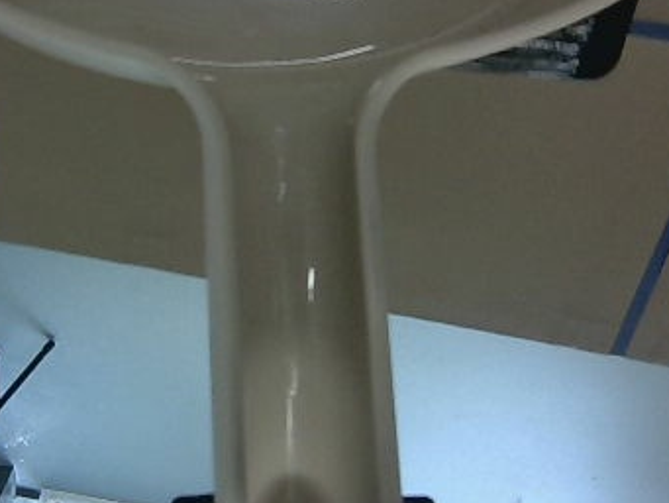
* **depth reading for the spot at (91, 403):** 1.836 metres
* **the spot at (597, 307) camera distance:** 0.646 metres
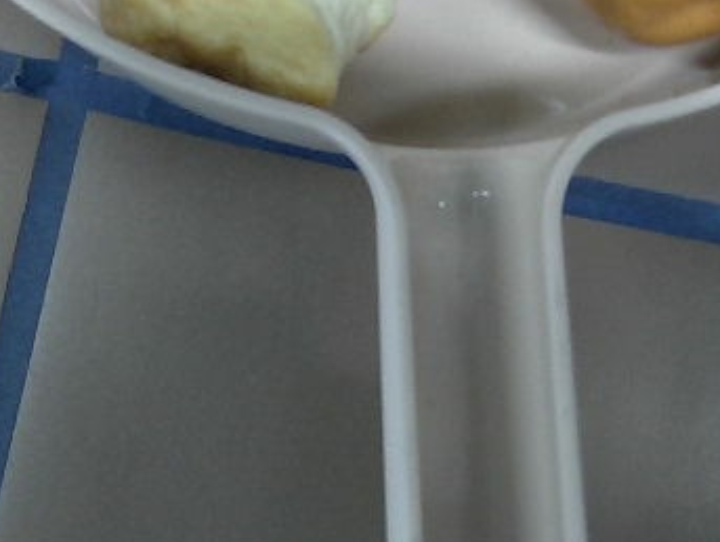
* **depth reading for the spot at (681, 351):** 0.232 metres
* **the spot at (297, 305) camera distance:** 0.240 metres
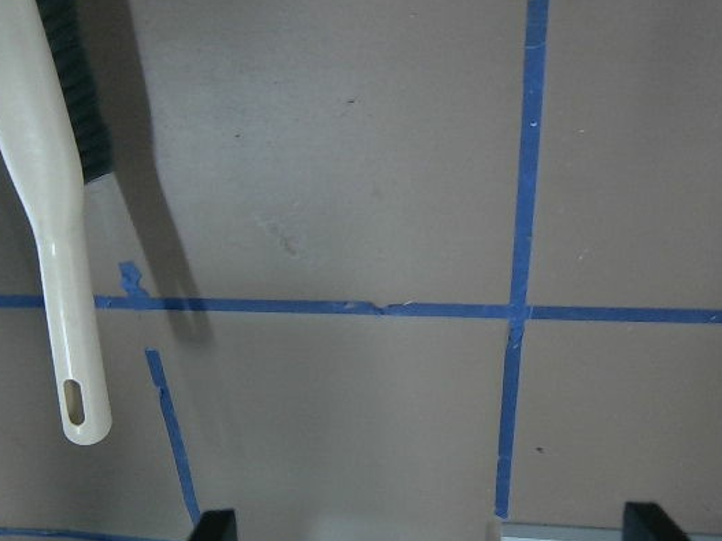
* **depth reading for the spot at (122, 196):** 0.369 metres
* **the spot at (262, 355) camera distance:** 0.408 metres
